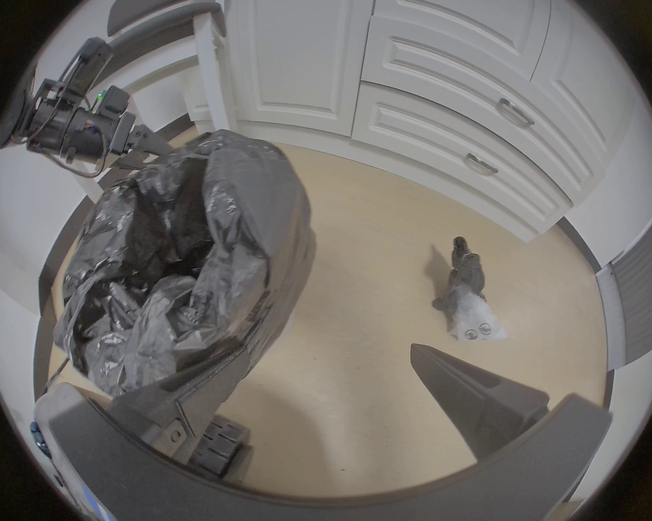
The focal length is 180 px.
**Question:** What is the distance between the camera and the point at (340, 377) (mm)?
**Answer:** 260 mm.

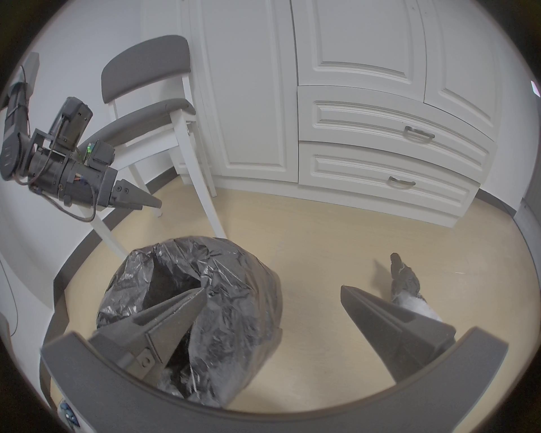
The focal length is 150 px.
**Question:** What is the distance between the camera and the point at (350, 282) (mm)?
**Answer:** 356 mm.

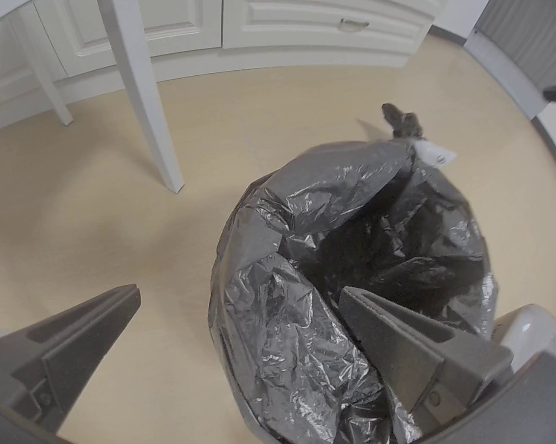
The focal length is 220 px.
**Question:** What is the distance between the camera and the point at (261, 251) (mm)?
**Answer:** 122 mm.

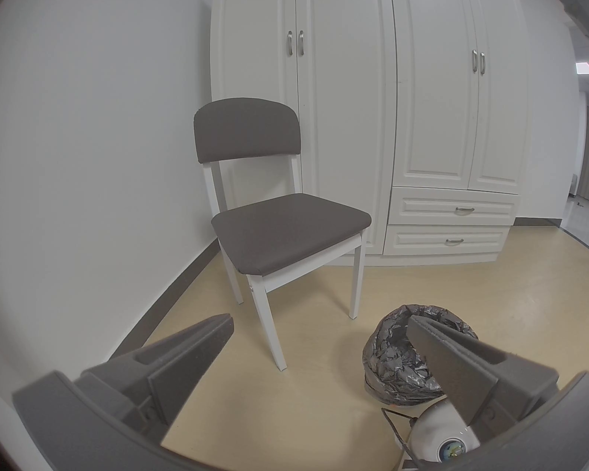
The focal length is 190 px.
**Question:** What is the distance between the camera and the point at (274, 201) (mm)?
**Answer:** 686 mm.

